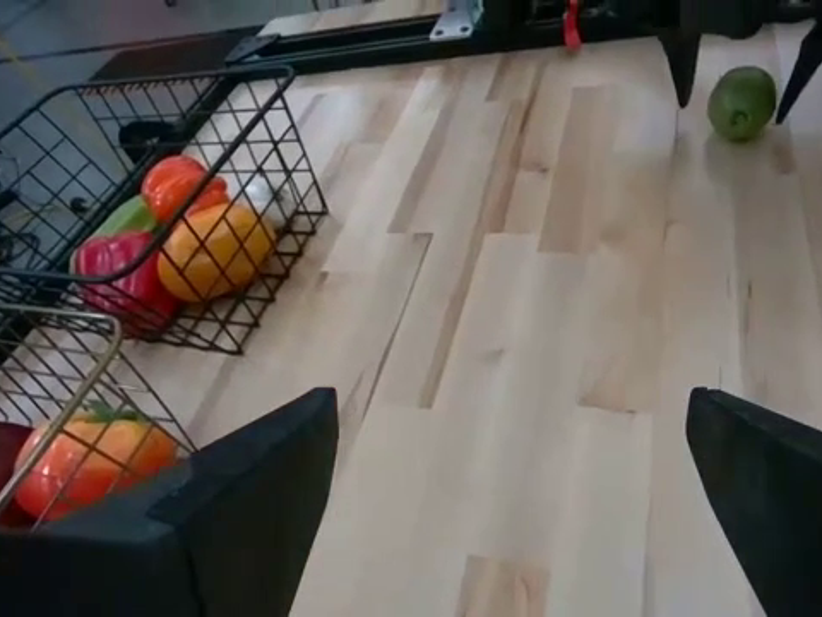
> Which way would a fan aimed from the tomato located at (218, 247) at the round green fruit located at (744, 95) push the air, right or left as seen by the camera?
Right
> If a scanner swept across the photo starting from its left edge, which would it reach first, the round green fruit located at (744, 95) or the red pepper located at (136, 299)?
The red pepper
> During a right-to-left gripper sweep in the camera's view, is the red pepper located at (136, 299) reached before or after the gripper's present spot?
After
